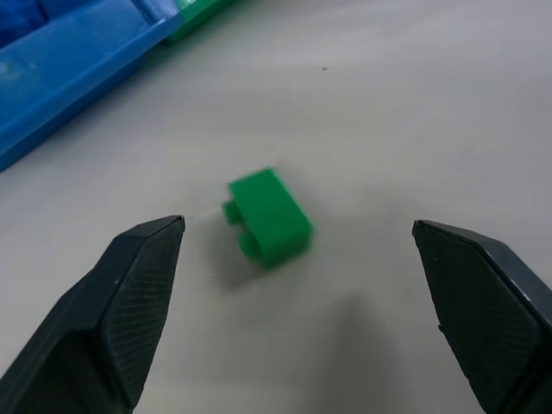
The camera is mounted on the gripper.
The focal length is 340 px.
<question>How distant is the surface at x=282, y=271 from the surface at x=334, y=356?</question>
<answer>~1.3 inches</answer>
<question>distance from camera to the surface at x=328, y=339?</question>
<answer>~3.9 inches</answer>
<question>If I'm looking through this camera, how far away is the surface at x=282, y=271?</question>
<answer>~4.5 inches</answer>
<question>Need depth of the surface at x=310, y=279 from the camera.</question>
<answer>~4.4 inches</answer>
